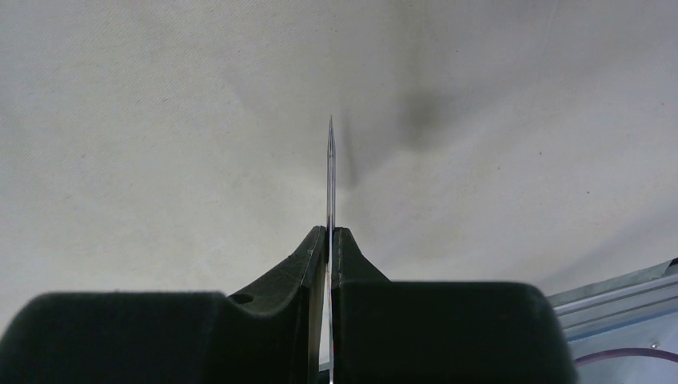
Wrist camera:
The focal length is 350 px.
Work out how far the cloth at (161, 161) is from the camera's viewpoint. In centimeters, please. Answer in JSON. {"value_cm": 14.5}
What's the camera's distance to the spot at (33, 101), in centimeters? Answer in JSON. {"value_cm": 12.2}
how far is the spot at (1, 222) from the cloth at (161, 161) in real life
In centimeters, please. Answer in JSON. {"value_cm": 7.5}
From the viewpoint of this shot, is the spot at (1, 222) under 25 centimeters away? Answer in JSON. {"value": true}
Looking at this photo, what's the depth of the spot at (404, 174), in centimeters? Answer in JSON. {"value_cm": 17.5}
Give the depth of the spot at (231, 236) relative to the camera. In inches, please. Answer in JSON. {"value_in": 7.0}
